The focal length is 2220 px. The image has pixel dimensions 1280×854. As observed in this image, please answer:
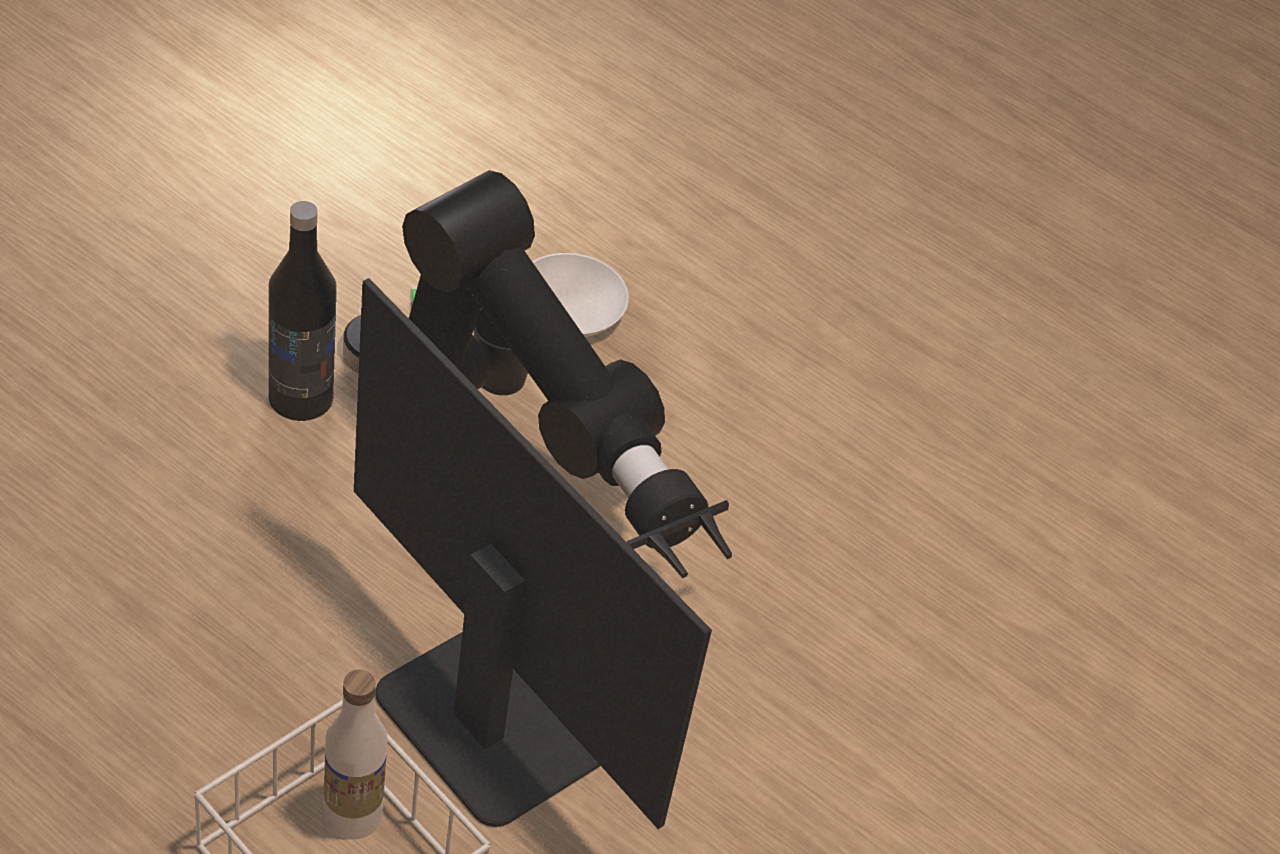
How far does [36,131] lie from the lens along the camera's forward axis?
289.0 cm

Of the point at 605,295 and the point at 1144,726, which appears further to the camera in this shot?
the point at 605,295

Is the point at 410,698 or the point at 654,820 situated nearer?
the point at 654,820

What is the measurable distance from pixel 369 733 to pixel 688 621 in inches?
15.26

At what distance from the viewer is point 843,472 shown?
8.740 ft

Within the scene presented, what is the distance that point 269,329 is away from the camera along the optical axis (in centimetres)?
253.4

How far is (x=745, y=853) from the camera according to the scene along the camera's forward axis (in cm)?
229.3

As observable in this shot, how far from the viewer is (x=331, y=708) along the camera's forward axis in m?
2.23

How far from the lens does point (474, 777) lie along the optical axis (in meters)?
2.30

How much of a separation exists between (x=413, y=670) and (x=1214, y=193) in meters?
1.40

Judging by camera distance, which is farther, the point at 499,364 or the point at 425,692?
the point at 499,364

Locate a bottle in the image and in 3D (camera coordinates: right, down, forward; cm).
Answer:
(302, 324), at (-37.9, -11.5, 249.4)

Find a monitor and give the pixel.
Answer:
(516, 597)

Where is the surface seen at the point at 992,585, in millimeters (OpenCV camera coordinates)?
(409, 184, 2575)

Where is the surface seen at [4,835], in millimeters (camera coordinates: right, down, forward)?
(-630, 405, 2202)

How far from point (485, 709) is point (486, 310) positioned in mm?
422

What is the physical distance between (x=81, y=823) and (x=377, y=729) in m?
0.33

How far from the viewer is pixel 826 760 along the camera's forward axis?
238.2 centimetres

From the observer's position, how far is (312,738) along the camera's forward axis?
2.24 metres
